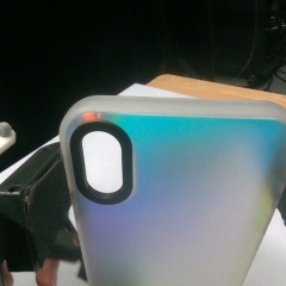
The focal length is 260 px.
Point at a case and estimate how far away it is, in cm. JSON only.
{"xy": [179, 197], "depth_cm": 8.2}
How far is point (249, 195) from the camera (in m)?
0.081
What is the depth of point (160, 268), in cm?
10.0
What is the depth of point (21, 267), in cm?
7.1
